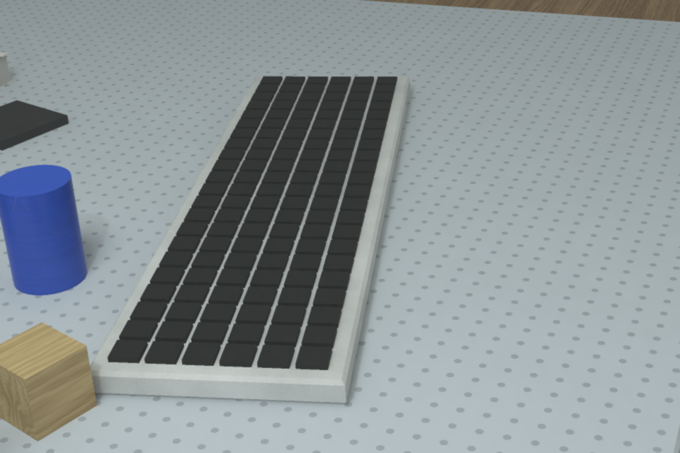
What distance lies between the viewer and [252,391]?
541mm

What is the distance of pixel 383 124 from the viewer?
2.672ft

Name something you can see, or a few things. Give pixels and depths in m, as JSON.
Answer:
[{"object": "keyboard", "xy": [267, 251], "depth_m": 0.647}, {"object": "cylinder", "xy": [42, 229], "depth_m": 0.628}]

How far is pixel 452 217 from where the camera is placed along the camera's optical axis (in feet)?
2.338

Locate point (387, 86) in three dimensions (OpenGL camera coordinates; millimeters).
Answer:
(38, 111, -885)

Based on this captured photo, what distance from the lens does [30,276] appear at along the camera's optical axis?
2.104 feet

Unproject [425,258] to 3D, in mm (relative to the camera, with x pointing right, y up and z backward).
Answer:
(51, -19, -666)

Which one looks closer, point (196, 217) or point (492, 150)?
point (196, 217)

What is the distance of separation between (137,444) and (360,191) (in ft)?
0.838

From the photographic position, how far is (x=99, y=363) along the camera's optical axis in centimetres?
55.5

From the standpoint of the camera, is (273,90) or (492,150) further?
(273,90)

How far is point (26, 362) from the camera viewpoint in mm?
521

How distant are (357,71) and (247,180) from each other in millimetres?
270

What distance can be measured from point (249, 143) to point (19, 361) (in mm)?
315

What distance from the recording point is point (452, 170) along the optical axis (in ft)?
2.552

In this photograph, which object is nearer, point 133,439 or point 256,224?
point 133,439

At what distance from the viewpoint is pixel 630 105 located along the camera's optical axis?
87.1cm

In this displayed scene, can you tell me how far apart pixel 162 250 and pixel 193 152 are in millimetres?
181
